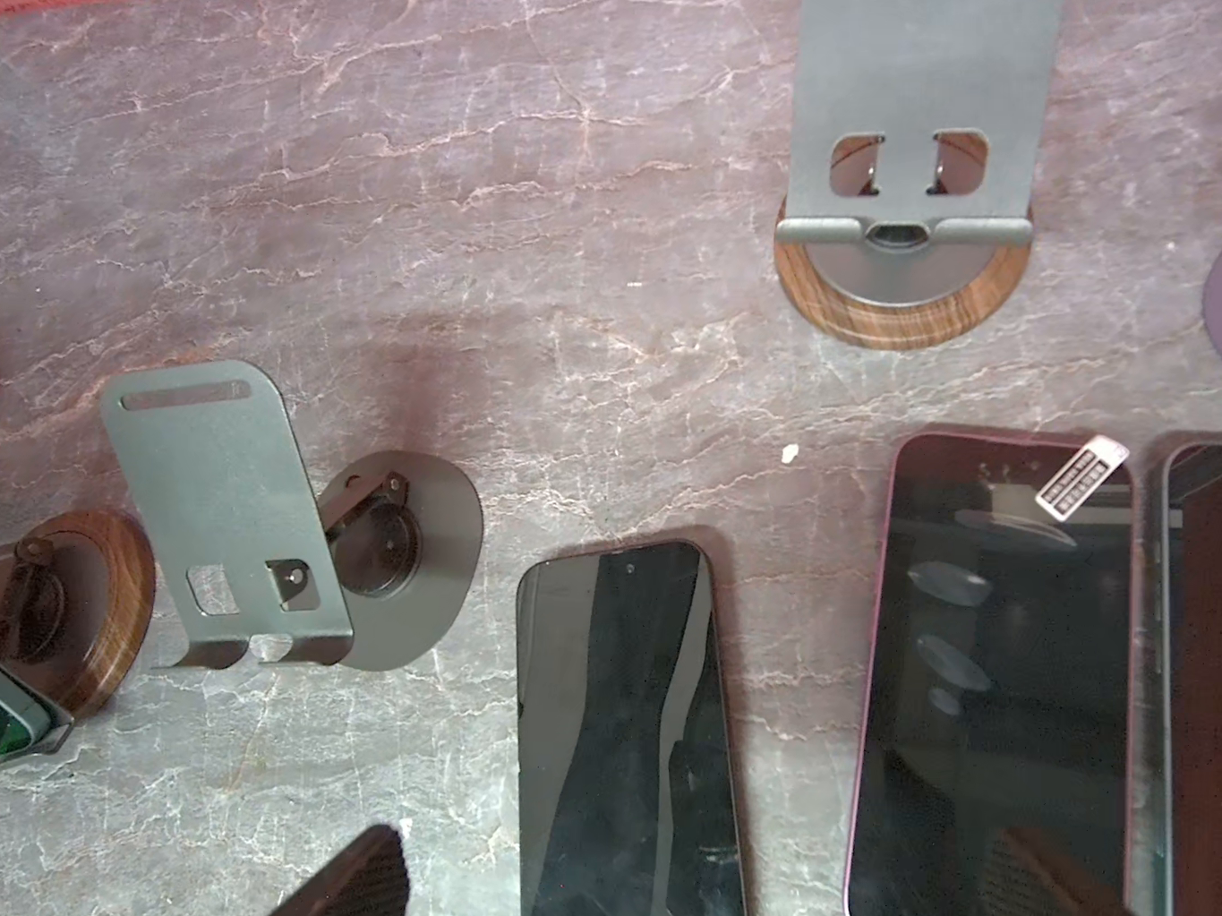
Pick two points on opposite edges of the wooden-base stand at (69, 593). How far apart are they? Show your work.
Actual size ~ 7.1 cm
Edge pixels: (2, 545), (141, 644)
Size in pixels = sqrt((141 - 2)**2 + (644 - 545)**2) = 171 px
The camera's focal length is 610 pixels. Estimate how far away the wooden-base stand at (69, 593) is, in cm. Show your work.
Depth = focal length * actual size / size in pixels = 610 * 7.1 / 171 = 25.3 cm
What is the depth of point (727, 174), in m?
0.26
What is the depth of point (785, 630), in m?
0.20
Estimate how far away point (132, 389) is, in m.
0.17
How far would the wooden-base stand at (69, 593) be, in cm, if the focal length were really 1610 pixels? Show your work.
Depth = focal length * actual size / size in pixels = 1610 * 7.1 / 171 = 66.8 cm
